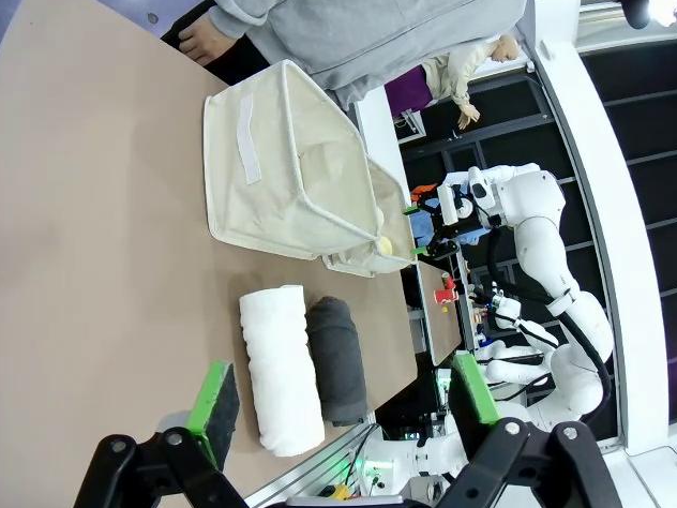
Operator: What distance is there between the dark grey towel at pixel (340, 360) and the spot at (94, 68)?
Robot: About 0.52 meters.
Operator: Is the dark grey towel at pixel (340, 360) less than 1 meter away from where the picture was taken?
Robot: Yes.
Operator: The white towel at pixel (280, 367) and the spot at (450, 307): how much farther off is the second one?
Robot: About 2.47 meters.
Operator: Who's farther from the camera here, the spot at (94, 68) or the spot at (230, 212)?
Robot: The spot at (230, 212).
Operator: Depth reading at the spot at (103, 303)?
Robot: About 0.30 meters.
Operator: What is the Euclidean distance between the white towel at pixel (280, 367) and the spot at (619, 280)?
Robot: About 4.26 meters.
